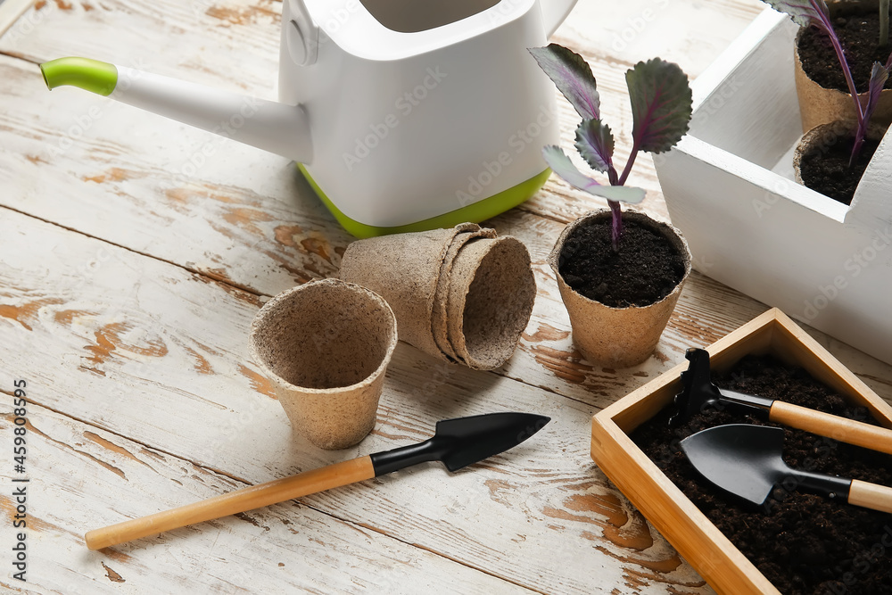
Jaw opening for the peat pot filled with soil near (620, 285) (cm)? My estimate is 7.5 cm.
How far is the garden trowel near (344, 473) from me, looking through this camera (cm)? 58.1 cm, roughly.
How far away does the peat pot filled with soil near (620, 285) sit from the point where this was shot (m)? Estimated at 0.583 m.
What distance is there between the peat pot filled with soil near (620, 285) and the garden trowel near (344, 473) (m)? Looks like 0.157 m.
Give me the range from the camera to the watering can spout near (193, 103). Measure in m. About 0.608 m.
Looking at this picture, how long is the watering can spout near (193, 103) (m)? Around 0.138 m long.
